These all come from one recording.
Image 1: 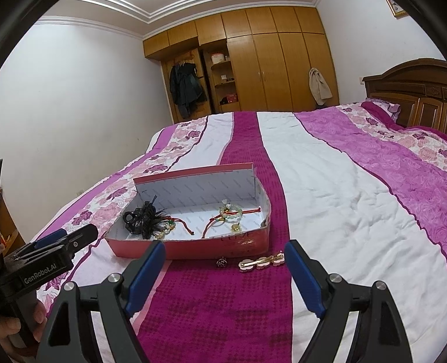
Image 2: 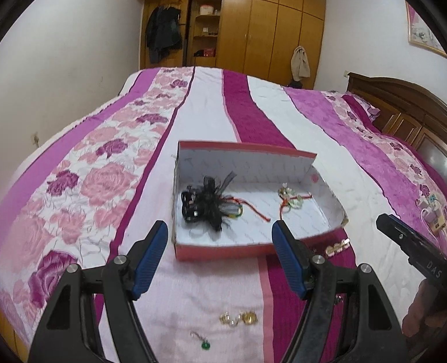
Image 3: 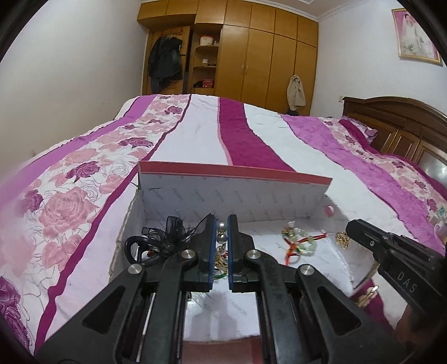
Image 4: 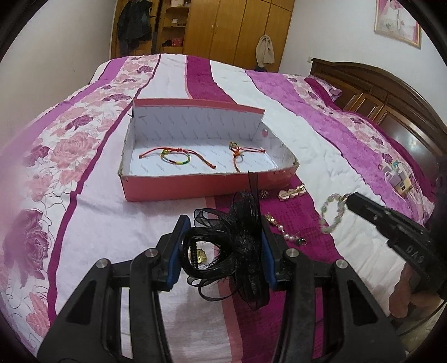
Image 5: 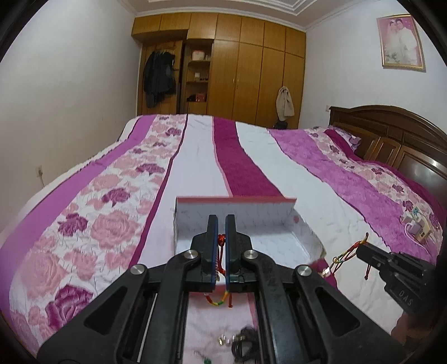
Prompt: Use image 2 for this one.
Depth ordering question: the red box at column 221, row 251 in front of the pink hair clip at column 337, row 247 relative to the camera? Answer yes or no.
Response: yes

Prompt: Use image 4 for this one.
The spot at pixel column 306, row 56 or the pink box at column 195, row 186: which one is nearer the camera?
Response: pink box at column 195, row 186

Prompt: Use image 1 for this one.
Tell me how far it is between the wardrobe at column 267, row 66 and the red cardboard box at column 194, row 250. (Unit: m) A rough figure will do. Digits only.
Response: 2.67

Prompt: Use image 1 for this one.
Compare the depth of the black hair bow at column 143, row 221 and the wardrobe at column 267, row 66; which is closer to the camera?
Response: black hair bow

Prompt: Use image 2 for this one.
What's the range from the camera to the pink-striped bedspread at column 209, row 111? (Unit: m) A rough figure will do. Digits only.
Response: 0.66

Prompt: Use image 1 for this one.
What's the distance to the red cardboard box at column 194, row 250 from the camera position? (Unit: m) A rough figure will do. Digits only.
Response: 0.23

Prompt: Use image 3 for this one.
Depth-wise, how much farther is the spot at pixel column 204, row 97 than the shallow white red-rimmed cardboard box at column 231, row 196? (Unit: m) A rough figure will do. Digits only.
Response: 0.88

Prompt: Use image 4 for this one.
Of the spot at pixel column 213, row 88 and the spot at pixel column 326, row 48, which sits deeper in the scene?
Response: spot at pixel column 326, row 48

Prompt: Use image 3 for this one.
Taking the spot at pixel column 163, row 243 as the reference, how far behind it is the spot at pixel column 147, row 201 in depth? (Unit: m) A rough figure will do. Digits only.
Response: 0.06

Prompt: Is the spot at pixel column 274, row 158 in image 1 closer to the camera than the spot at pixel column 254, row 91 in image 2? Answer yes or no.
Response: yes

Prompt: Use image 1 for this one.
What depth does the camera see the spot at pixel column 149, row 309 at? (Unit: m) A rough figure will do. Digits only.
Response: 0.17

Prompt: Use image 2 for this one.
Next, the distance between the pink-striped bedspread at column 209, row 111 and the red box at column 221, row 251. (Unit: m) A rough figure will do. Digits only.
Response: 0.60

